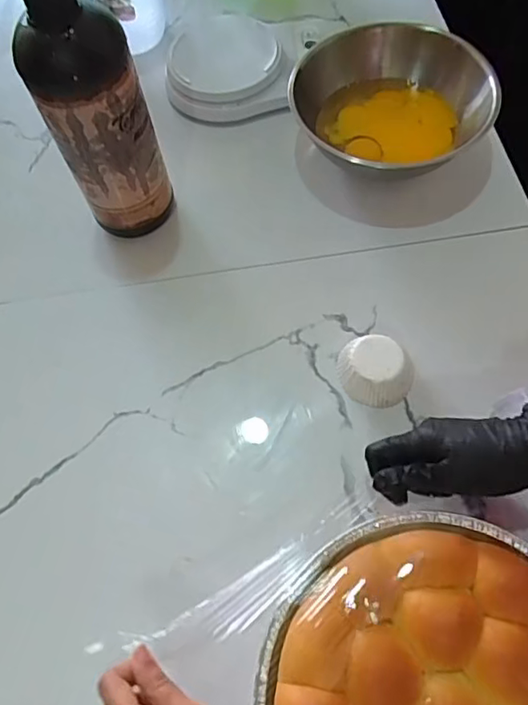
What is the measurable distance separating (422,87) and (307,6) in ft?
0.819

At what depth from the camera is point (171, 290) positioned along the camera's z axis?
52.2 cm

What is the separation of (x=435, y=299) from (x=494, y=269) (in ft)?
0.200

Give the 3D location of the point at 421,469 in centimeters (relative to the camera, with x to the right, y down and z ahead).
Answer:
(10.6, 7.7, 39.4)

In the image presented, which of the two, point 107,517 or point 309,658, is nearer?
point 309,658

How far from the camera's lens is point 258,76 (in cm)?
58.0

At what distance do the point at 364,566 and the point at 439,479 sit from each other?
0.247ft

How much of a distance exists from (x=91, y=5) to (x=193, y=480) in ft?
1.175

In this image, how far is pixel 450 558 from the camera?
384 millimetres

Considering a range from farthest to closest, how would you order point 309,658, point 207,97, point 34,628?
point 207,97 > point 34,628 > point 309,658

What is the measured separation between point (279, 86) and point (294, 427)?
0.362 metres

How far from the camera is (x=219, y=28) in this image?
601 millimetres

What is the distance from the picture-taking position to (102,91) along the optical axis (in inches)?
15.15

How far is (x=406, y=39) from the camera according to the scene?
0.552 metres

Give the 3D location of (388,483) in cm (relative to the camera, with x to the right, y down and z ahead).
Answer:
(8.5, 8.8, 40.1)

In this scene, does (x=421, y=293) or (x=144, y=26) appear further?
(x=144, y=26)

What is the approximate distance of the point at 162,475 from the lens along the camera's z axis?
458 mm

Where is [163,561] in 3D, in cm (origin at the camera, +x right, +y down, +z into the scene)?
(-7.5, 15.5, 43.6)

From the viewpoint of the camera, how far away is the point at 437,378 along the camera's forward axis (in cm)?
47.7

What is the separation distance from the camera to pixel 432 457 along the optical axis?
15.36 inches

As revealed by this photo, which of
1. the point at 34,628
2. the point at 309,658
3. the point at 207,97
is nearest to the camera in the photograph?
the point at 309,658

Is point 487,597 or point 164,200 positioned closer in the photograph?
point 487,597

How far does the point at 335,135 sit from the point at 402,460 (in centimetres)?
34.1
